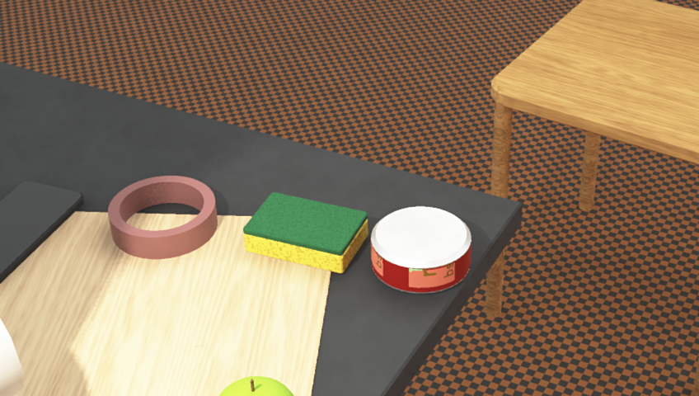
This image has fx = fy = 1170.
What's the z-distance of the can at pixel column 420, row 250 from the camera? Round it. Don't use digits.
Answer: Ninety-seven centimetres
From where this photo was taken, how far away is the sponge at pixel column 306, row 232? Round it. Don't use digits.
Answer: One hundred one centimetres
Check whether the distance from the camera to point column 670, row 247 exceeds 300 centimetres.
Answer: No
